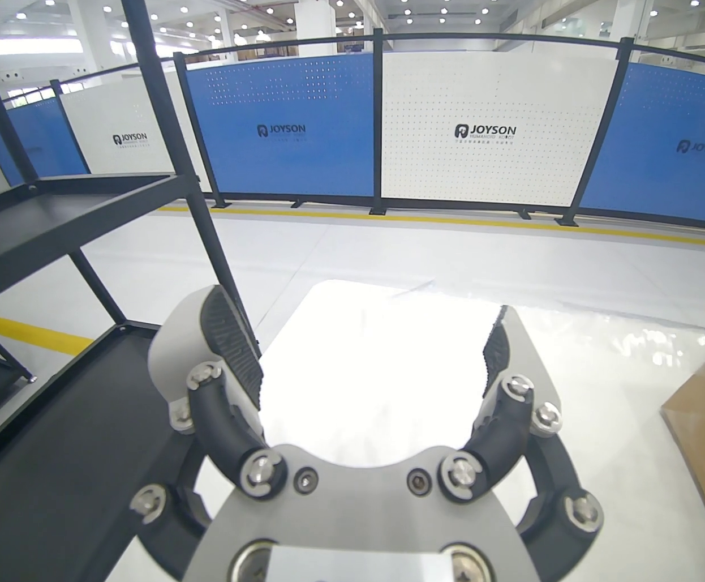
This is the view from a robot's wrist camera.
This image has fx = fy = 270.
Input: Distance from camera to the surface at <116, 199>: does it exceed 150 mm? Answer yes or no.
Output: yes
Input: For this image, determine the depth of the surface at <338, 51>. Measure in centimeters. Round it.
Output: approx. 170 cm
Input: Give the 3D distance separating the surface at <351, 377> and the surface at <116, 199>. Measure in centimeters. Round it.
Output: approx. 32 cm
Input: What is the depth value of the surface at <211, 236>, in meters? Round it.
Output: approx. 0.44 m
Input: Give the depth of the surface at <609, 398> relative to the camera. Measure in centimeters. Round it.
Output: approx. 23 cm
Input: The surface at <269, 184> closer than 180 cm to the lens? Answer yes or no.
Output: no
